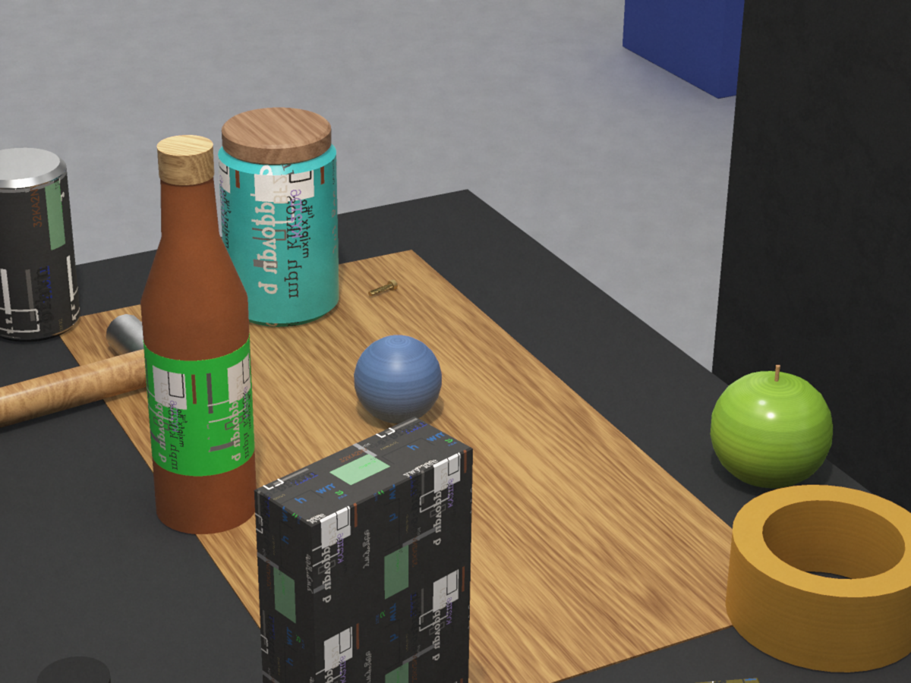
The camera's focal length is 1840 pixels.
the bolt at (x=389, y=286) depth	1.4 m.
the bottle at (x=197, y=354) depth	1.0 m.
the hammer at (x=81, y=379) depth	1.2 m.
